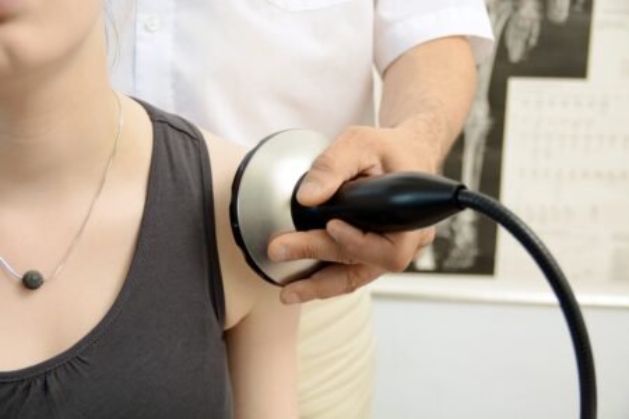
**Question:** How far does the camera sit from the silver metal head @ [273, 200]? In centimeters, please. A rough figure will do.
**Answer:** 120 cm

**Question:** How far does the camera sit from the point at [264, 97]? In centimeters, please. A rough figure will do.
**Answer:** 162 cm

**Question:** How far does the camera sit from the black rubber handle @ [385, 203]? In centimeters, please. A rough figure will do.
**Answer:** 108 cm

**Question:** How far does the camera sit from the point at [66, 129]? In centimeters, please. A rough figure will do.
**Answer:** 123 cm

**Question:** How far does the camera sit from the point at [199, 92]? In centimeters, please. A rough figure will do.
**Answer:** 158 cm

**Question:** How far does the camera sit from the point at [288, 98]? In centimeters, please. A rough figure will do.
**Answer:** 163 cm

